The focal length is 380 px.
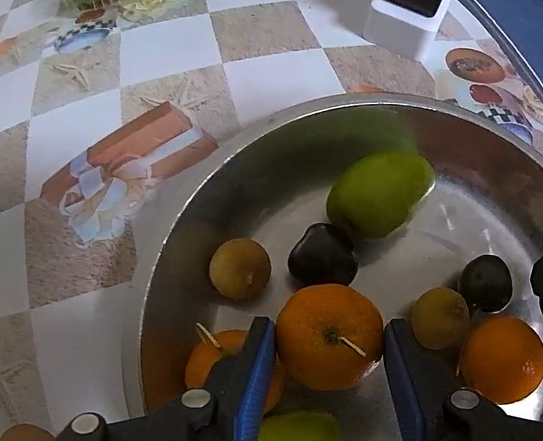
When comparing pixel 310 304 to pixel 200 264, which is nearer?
pixel 310 304

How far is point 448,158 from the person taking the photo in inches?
7.04

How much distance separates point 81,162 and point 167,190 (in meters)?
0.057

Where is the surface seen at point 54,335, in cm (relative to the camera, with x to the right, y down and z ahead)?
(-10.6, 5.3, 15.4)

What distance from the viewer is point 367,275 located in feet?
0.546

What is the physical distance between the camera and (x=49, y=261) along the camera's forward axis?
168 millimetres

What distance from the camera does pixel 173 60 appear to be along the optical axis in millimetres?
221

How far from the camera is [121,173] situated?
0.615 feet

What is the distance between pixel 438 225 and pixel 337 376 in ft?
0.338

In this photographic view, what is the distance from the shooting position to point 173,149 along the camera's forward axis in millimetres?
193

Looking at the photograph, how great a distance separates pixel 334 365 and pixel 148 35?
23.8 cm

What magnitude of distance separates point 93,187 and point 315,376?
0.146m

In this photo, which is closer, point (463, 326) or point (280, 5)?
point (463, 326)

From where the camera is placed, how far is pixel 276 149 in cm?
16.5

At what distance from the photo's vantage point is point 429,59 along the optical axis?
9.03 inches

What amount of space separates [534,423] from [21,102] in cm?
30.4

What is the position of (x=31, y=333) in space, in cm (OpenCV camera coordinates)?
(-12.1, 5.4, 15.4)

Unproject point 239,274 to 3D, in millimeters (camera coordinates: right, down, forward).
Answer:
(-13, 21, 147)

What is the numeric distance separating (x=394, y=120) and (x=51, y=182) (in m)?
0.186

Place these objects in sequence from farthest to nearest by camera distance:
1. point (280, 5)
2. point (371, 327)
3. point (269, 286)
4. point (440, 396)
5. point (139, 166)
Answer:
point (280, 5) → point (139, 166) → point (269, 286) → point (371, 327) → point (440, 396)

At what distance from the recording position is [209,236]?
157mm

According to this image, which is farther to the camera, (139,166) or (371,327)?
(139,166)

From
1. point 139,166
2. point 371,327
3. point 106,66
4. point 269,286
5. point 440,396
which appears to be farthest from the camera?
point 106,66
